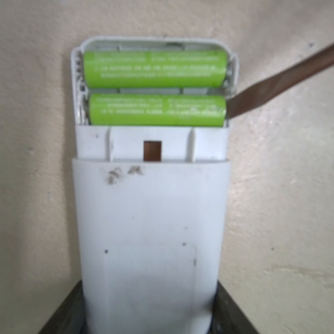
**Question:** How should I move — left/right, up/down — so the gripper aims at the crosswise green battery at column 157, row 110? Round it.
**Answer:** 0.00 m to the right, then 0.08 m up

